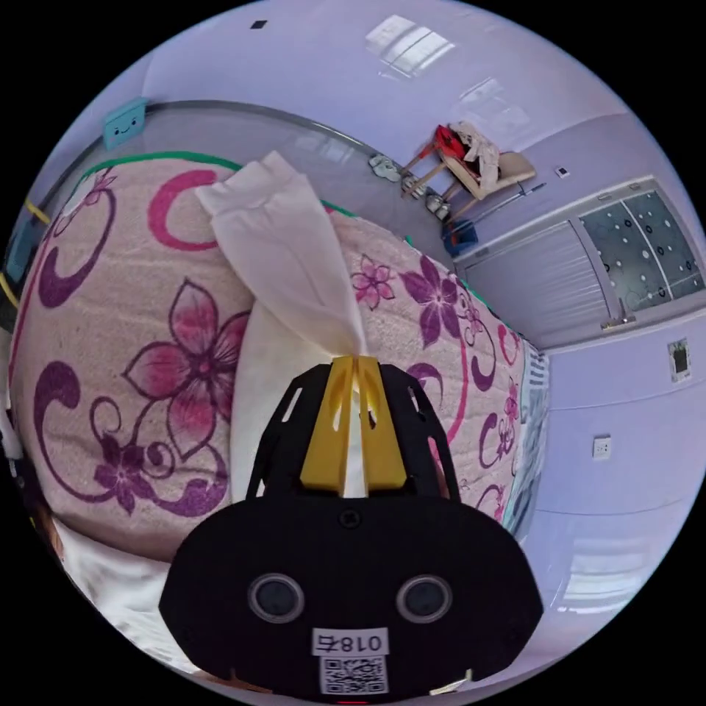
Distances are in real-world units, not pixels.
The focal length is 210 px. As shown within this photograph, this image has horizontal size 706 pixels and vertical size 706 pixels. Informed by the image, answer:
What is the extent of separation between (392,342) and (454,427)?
196 mm

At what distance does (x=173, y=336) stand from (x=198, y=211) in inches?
5.16

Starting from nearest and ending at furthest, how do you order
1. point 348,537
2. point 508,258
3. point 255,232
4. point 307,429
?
point 348,537
point 307,429
point 255,232
point 508,258

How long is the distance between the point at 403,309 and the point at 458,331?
0.463ft

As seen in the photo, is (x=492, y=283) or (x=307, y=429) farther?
(x=492, y=283)

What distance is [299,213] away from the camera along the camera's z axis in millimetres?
193

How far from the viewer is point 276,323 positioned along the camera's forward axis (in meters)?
0.185

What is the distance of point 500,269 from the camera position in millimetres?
1174

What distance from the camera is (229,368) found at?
0.168m

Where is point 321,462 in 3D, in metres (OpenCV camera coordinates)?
(-0.010, 0.034, 0.065)

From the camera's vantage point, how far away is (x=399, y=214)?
4.050 ft

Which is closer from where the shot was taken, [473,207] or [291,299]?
[291,299]

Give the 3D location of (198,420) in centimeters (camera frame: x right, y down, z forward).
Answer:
(-13.5, 5.3, 15.1)

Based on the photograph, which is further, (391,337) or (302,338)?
(391,337)

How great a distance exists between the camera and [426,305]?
0.301m

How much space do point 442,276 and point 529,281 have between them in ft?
4.071

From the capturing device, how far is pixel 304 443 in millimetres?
71

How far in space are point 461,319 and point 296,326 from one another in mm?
308

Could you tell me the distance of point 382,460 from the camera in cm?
6.6

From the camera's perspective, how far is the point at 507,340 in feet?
1.563

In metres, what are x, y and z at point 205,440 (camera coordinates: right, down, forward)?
(-0.131, 0.073, 0.152)

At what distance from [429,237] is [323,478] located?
1.733 meters

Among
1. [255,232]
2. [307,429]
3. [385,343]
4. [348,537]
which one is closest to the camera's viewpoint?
[348,537]
